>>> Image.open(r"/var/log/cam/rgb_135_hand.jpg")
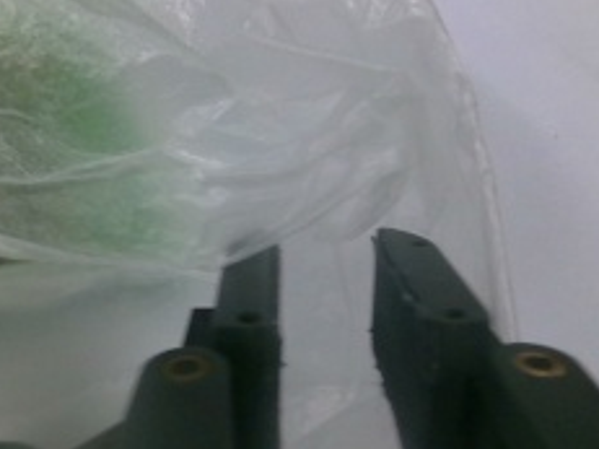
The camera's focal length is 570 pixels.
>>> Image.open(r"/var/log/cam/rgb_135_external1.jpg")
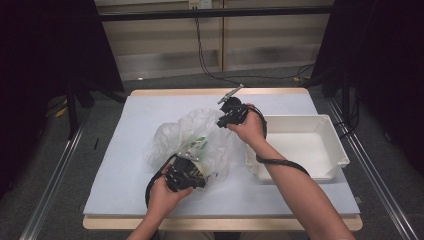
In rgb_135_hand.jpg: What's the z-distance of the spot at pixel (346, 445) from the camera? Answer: about 16.7 centimeters
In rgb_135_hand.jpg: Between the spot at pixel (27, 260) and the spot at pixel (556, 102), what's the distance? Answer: about 19.8 centimeters
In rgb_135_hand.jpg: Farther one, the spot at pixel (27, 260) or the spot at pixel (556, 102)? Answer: the spot at pixel (556, 102)
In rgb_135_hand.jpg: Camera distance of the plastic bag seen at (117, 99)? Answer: about 18.5 centimeters
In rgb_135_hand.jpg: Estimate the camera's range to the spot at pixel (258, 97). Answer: about 19.7 centimeters
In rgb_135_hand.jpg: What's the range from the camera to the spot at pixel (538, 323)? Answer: about 18.5 centimeters
